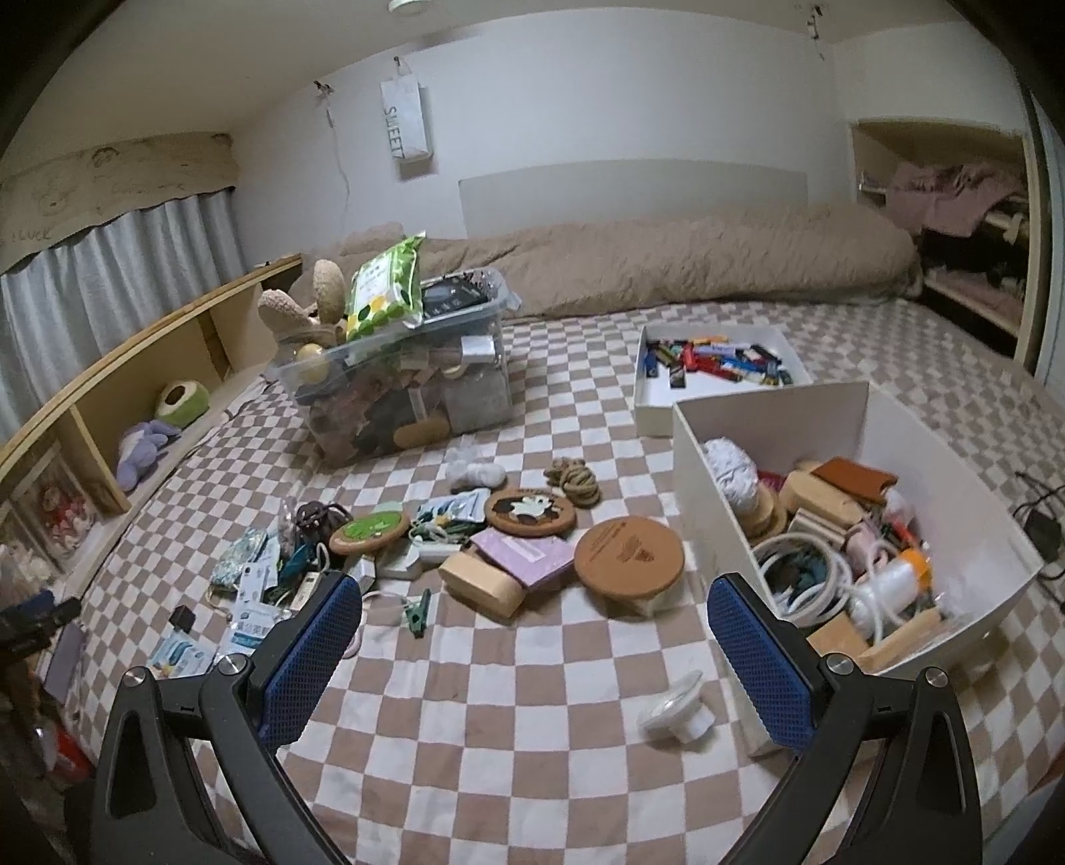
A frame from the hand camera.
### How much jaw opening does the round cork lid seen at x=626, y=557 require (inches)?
Approx. 3.8 inches

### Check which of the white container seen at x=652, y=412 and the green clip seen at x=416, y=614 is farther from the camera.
The white container

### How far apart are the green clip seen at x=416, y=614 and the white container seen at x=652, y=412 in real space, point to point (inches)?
Approx. 14.7 inches

